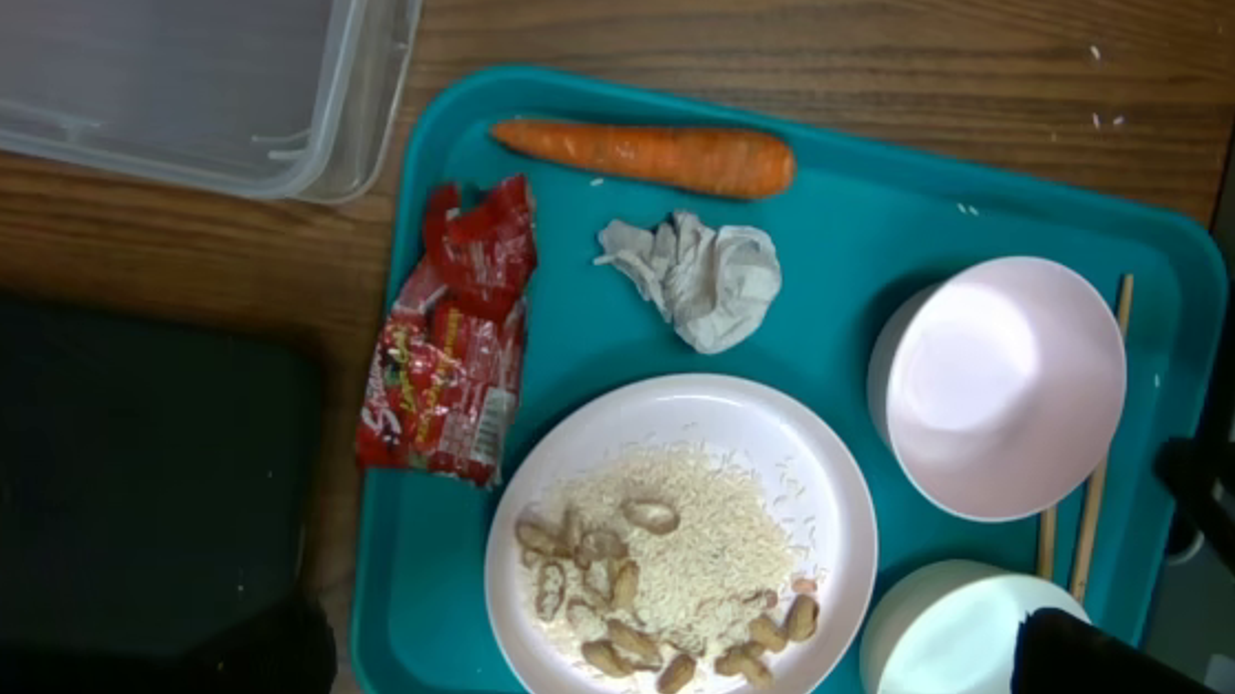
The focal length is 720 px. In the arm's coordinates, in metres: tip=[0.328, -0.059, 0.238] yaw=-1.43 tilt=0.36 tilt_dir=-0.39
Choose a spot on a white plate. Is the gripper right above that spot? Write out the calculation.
White plate: pixel (714, 412)
Spot straight below the gripper: (573, 379)
Offset right in the picture ≈ 0.065 m
Offset up in the picture ≈ -0.015 m
Picture right, in the arm's axes = (cos(yaw), sin(yaw)) = (cos(-1.43), sin(-1.43)) = (0.140, -0.990)
Picture up, in the arm's axes = (-sin(yaw), cos(yaw)) = (0.990, 0.140)
Move = offset right × picture right + offset up × picture up = 0.065 × (0.140, -0.990) + (-0.015) × (0.990, 0.140) = (-0.006, -0.066) m
New position = tip + move = (0.328, -0.059) + (-0.006, -0.066) = (0.322, -0.125) m
Distance to move = √((-0.006)² + (-0.066)²) = 0.066 m
Lined up (within 0.02 m)? 0.066 ≥ 0.02, so no
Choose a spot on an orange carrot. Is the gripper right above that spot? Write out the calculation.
Orange carrot: pixel (730, 162)
Spot straight below the gripper: (573, 379)
Offset right in the picture ≈ 0.064 m
Offset up in the picture ≈ 0.095 m
Picture right, in the arm's axes = (cos(yaw), sin(yaw)) = (cos(-1.43), sin(-1.43)) = (0.140, -0.990)
Picture up, in the arm's axes = (-sin(yaw), cos(yaw)) = (0.990, 0.140)
Move = offset right × picture right + offset up × picture up = 0.064 × (0.140, -0.990) + 0.095 × (0.990, 0.140) = (0.103, -0.050) m
New position = tip + move = (0.328, -0.059) + (0.103, -0.050) = (0.431, -0.109) m
Distance to move = √(0.103² + (-0.050)²) = 0.114 m
Lined up (within 0.02 m)? 0.114 ≥ 0.02, so no
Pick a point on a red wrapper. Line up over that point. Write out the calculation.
Red wrapper: pixel (445, 367)
Spot straight below the gripper: (573, 379)
Offset right in the picture ≈ -0.054 m
Offset up in the picture ≈ 0.009 m
Picture right, in the arm's axes = (cos(yaw), sin(yaw)) = (cos(-1.43), sin(-1.43)) = (0.140, -0.990)
Picture up, in the arm's axes = (-sin(yaw), cos(yaw)) = (0.990, 0.140)
Move = offset right × picture right + offset up × picture up = -0.054 × (0.140, -0.990) + 0.009 × (0.990, 0.140) = (0.001, 0.055) m
New position = tip + move = (0.328, -0.059) + (0.001, 0.055) = (0.329, -0.004) m
Distance to move = √(0.001² + 0.055²) = 0.055 m
Lined up before the move (within 0.02 m)? 0.055 ≥ 0.02, so no
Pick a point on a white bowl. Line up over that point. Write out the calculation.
White bowl: pixel (995, 387)
Spot straight below the gripper: (573, 379)
Offset right in the picture ≈ 0.212 m
Offset up in the picture ≈ -0.006 m
Picture right, in the arm's axes = (cos(yaw), sin(yaw)) = (cos(-1.43), sin(-1.43)) = (0.140, -0.990)
Picture up, in the arm's axes = (-sin(yaw), cos(yaw)) = (0.990, 0.140)
Move = offset right × picture right + offset up × picture up = 0.212 × (0.140, -0.990) + (-0.006) × (0.990, 0.140) = (0.024, -0.211) m
New position = tip + move = (0.328, -0.059) + (0.024, -0.211) = (0.352, -0.270) m
Distance to move = √(0.024² + (-0.211)²) = 0.212 m
Lined up before the move (within 0.02 m)? 0.212 ≥ 0.02, so no
